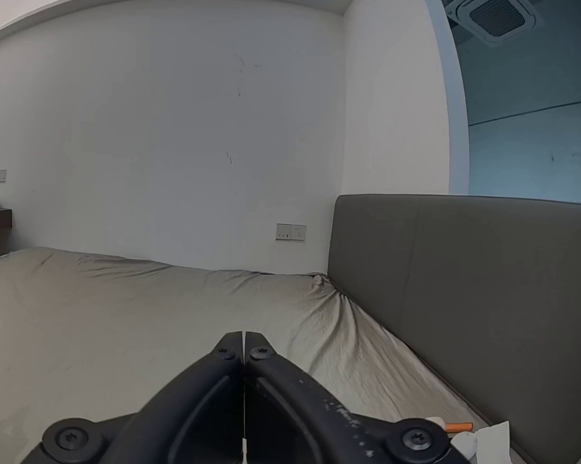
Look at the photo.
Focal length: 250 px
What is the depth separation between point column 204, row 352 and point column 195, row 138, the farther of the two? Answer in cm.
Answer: 66.2 cm.
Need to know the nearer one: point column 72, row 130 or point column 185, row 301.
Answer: Point column 185, row 301.
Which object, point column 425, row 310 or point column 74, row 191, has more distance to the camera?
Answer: Point column 74, row 191.
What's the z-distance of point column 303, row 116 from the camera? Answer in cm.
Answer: 138.8 cm.
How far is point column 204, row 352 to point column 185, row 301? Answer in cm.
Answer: 35.4 cm.
